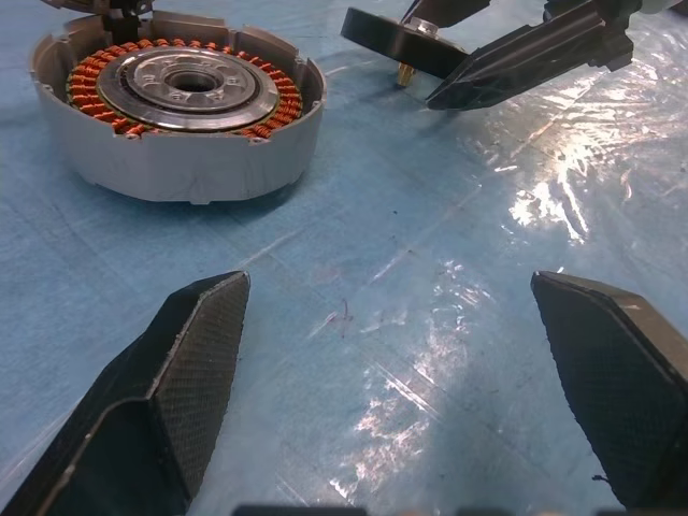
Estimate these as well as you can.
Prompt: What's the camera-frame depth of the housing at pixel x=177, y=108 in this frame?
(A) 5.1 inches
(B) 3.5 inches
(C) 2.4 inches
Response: (A)

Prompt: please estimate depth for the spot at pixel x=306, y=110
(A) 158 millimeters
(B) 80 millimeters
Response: (A)

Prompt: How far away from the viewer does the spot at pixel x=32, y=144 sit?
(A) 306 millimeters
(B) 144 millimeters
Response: (B)

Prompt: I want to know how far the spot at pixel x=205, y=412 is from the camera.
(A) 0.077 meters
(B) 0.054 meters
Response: (A)

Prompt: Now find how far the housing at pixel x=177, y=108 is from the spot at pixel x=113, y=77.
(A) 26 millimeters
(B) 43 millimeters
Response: (A)

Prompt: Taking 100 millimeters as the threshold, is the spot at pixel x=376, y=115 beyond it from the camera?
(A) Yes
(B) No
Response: (A)

